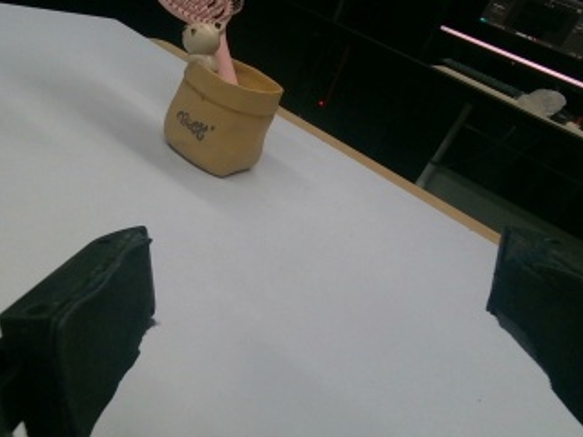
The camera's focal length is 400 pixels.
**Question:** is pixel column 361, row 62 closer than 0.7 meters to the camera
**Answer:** no

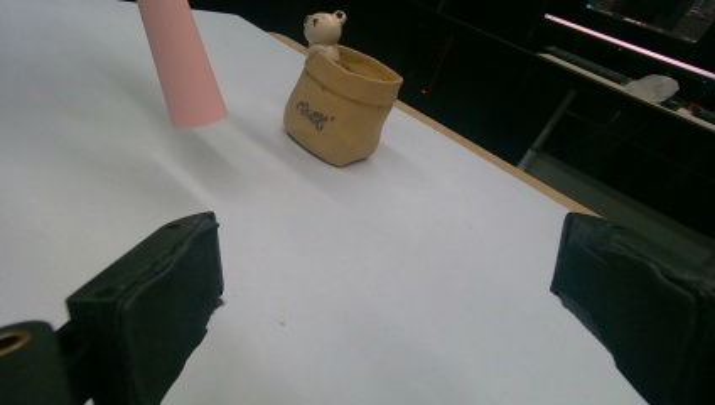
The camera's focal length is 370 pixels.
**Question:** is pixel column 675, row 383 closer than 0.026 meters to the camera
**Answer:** no

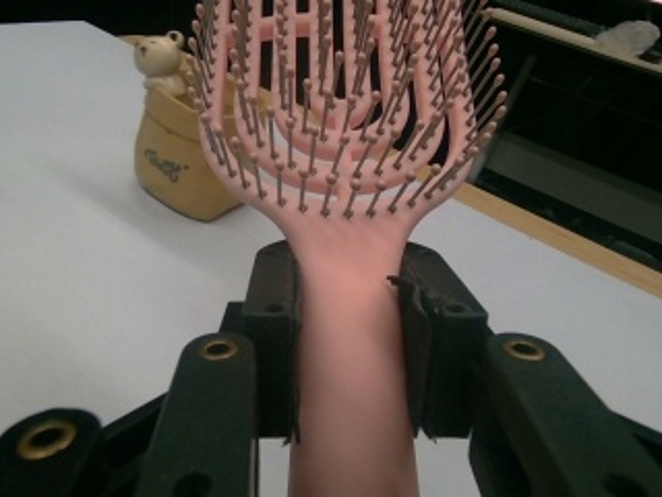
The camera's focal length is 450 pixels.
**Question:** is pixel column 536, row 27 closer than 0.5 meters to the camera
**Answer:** no

